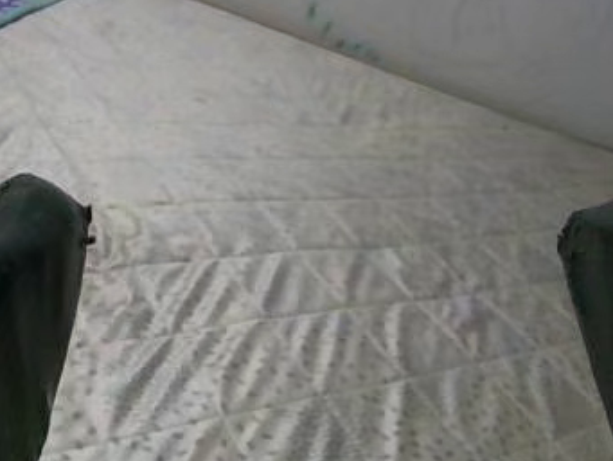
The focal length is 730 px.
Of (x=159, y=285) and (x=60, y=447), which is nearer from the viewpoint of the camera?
(x=60, y=447)

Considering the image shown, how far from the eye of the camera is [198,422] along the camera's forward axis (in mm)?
554

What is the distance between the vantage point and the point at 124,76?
100.7cm

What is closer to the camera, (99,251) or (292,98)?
(99,251)

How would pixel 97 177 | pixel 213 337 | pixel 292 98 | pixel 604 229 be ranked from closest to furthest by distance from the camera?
1. pixel 604 229
2. pixel 213 337
3. pixel 97 177
4. pixel 292 98

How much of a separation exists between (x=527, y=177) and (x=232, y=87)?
47.4 centimetres

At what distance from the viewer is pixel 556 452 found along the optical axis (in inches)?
25.96

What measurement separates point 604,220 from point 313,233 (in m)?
0.73

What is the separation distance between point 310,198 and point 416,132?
345mm

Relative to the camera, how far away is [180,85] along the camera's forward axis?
1.03 meters

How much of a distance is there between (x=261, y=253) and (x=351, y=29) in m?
0.75

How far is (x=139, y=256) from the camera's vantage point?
693 mm

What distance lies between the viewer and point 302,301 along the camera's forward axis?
0.71m

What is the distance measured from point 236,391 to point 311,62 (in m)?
0.82

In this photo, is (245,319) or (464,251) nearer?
(245,319)

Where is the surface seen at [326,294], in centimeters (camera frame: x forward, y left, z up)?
(73.8, -1.9, -6.3)

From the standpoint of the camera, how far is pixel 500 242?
94.5 cm

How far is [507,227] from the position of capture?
986mm

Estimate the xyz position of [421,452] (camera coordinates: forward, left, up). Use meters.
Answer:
(0.605, -0.091, -0.178)

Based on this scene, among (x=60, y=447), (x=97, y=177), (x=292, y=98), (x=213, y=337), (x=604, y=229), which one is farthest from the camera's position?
(x=292, y=98)

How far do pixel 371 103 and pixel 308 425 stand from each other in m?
0.73

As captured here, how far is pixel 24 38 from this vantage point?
1.01 meters

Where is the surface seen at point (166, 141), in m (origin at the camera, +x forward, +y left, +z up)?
(0.893, 0.174, 0.110)
